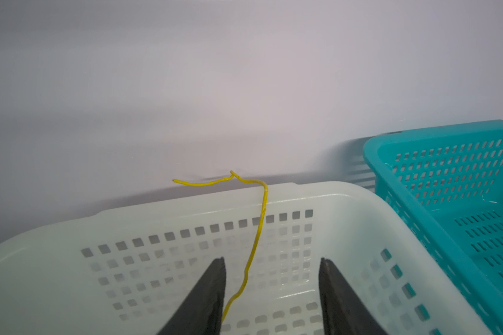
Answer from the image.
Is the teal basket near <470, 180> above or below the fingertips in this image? above
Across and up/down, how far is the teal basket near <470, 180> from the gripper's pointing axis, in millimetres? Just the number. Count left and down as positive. (-256, 51)
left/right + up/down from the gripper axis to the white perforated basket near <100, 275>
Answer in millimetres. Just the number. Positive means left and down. (129, 55)
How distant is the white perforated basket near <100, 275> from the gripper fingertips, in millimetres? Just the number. 145
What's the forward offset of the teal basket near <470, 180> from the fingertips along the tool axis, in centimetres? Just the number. 15.1
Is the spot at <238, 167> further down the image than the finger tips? no
